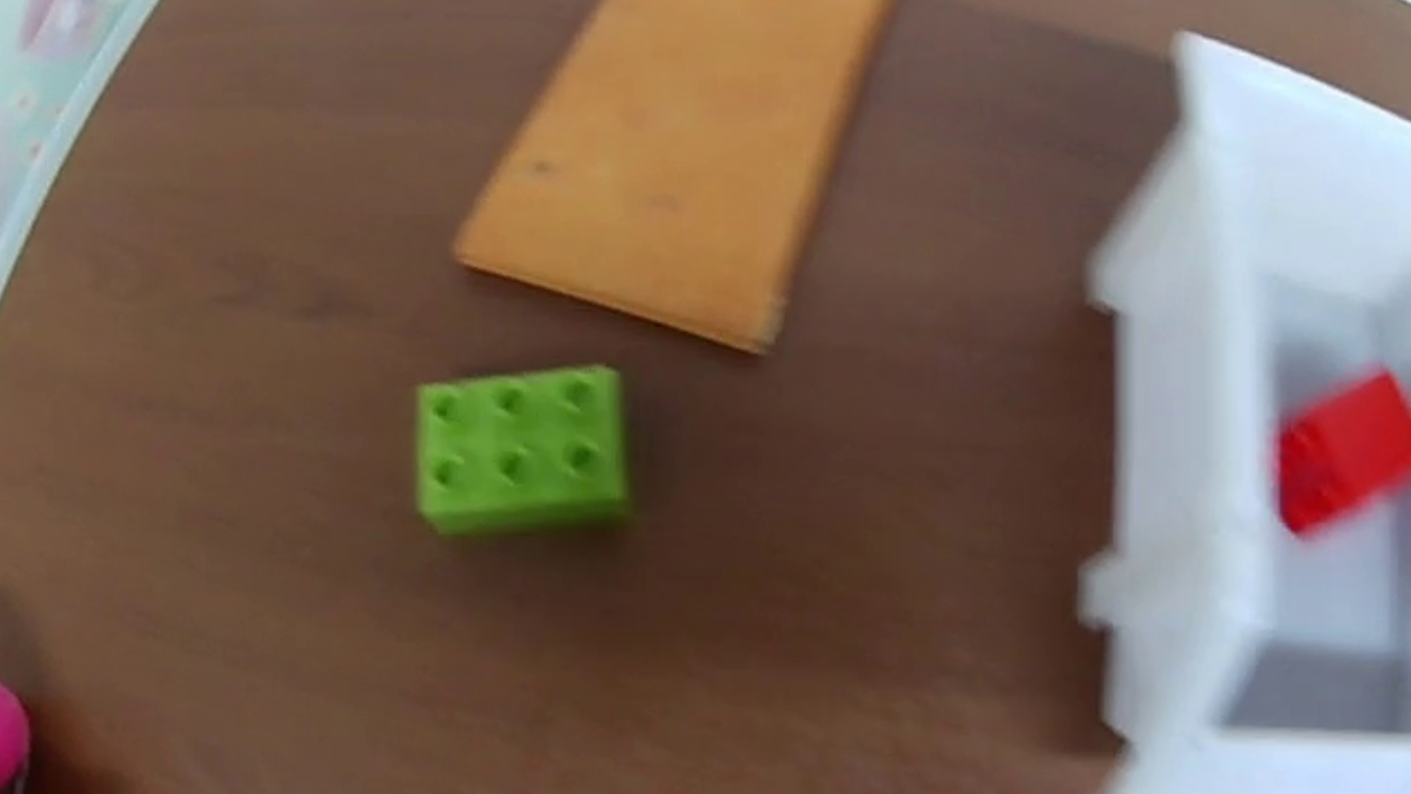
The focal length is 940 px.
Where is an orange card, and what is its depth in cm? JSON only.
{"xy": [689, 110], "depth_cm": 24.5}
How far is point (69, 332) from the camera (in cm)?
22.9
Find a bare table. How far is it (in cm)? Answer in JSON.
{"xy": [805, 646], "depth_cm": 22.1}
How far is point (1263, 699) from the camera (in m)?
0.22
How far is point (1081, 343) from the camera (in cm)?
25.1
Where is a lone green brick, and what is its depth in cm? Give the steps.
Pixel: (523, 450)
Edge pixels: (513, 375), (526, 530)
Size in the image = sqrt((526 - 513)^2 + (530 - 375)^2) = 156 px
Real size ≈ 3.7 cm
Depth = focal length * real size / size in the image = 940 * 3.7 / 156 = 22.3 cm
